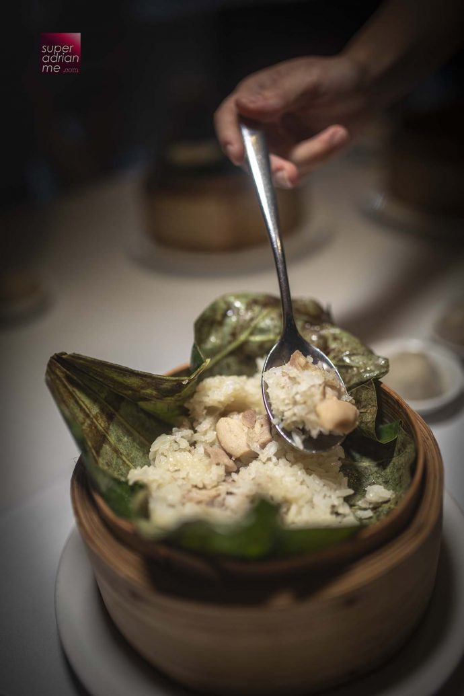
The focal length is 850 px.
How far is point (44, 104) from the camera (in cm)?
108.7
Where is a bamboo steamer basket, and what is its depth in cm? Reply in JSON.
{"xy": [209, 204], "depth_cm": 82.7}
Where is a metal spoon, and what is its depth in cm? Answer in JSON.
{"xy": [287, 313], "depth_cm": 49.3}
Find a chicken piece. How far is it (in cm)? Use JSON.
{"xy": [235, 438], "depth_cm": 45.1}
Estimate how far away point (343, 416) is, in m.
0.42
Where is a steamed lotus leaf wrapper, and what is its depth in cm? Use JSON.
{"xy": [163, 405], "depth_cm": 48.0}
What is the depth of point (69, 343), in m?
0.71
